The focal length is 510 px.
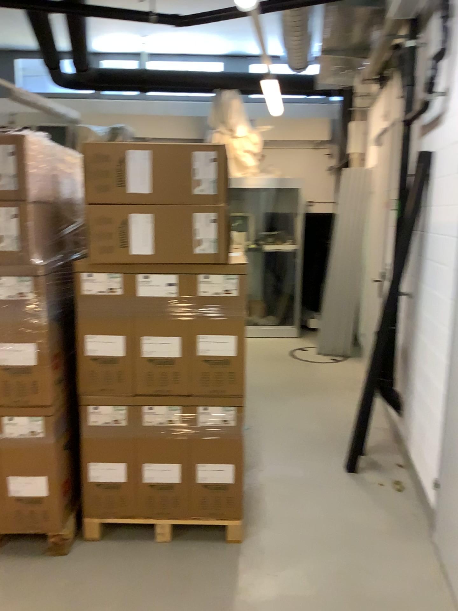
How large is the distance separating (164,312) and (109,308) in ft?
0.82

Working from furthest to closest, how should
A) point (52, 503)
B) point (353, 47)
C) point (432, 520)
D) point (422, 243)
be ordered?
point (353, 47) → point (422, 243) → point (432, 520) → point (52, 503)

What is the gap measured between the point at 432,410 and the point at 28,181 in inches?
89.0

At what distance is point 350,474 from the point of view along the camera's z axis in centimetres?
309

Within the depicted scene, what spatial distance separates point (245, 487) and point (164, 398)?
951 millimetres

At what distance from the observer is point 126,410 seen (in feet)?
7.78

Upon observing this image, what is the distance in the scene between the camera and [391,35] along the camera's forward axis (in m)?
3.23

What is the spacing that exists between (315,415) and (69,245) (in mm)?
2459

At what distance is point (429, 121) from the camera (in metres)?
2.65

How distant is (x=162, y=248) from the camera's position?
2.23 m

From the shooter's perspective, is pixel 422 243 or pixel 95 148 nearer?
pixel 95 148

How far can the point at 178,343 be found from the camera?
7.58ft

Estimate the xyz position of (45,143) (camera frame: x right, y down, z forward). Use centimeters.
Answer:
(-80, -68, 223)

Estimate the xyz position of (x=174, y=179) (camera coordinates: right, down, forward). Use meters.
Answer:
(-0.23, -0.51, 2.18)

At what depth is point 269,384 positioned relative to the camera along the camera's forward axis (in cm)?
468

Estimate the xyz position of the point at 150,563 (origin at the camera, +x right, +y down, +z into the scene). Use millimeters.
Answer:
(-357, 1213, 2326)

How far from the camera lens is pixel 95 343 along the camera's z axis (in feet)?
7.61

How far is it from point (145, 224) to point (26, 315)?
0.64 m

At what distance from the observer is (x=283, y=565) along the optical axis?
2324 mm

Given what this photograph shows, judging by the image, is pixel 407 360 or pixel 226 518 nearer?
pixel 226 518

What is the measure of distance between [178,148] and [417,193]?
1.74m

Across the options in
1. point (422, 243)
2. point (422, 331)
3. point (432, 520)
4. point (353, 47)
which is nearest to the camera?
point (432, 520)

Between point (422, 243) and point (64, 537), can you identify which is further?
point (422, 243)
